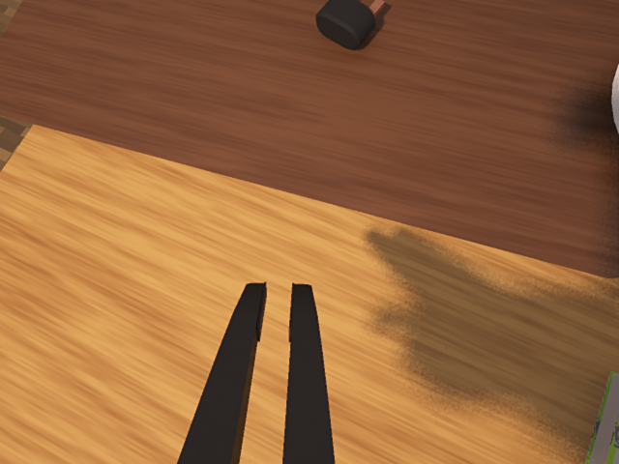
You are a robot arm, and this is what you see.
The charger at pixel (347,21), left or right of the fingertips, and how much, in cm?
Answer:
For the charger at pixel (347,21): 3.5 centimetres right.
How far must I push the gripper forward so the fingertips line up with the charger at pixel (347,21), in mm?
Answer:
186 millimetres.
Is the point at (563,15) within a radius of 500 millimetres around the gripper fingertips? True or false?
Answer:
true
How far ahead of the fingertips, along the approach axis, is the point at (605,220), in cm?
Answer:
The point at (605,220): 9.6 centimetres.
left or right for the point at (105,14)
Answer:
Should be left.
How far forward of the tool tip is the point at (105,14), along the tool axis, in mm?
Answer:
239 millimetres from the fingertips.
